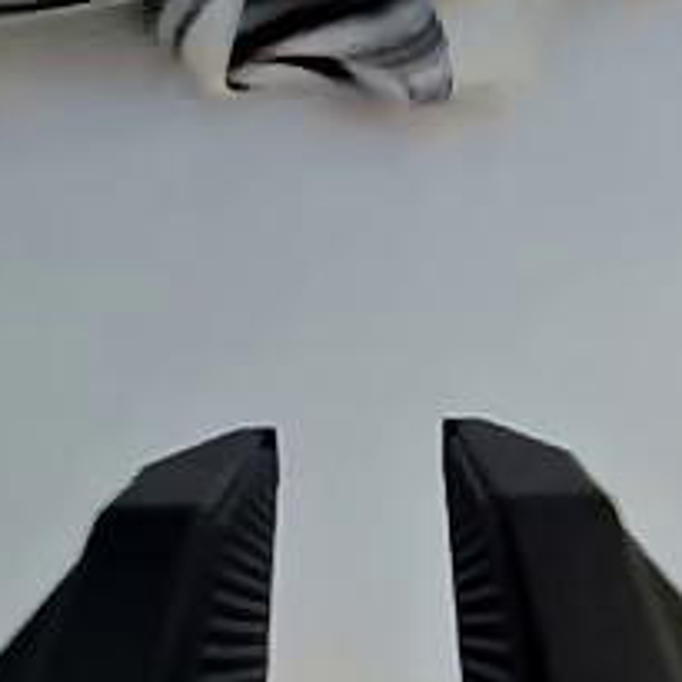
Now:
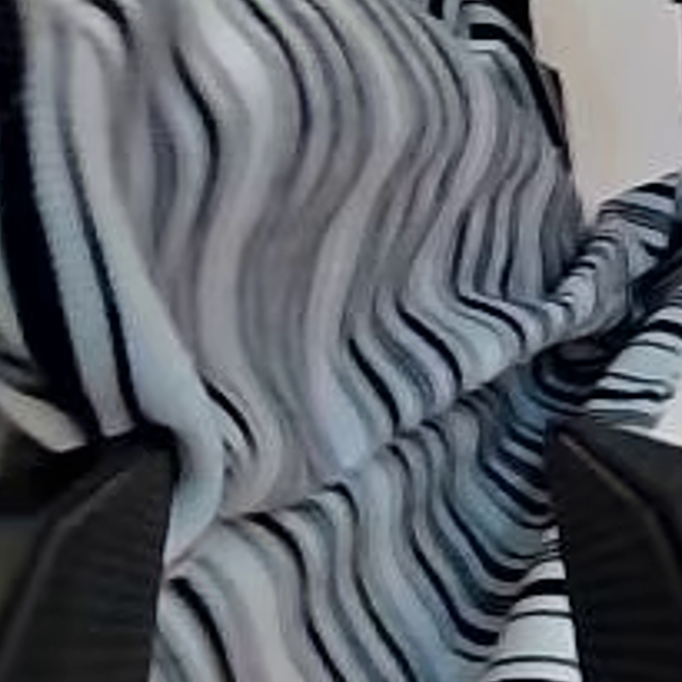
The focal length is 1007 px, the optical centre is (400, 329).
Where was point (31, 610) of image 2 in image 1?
on the gripper
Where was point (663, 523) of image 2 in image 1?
on the gripper
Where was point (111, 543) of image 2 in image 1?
on the gripper
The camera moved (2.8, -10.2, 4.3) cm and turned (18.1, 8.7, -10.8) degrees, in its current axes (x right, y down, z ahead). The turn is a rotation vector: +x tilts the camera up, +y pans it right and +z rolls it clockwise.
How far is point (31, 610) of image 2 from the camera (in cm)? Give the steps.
In image 1: it moves with the camera, so can't triangulate
Depth by eye ≈ 6.8 cm
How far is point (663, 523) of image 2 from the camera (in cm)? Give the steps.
In image 1: it moves with the camera, so can't triangulate
Depth by eye ≈ 7.4 cm
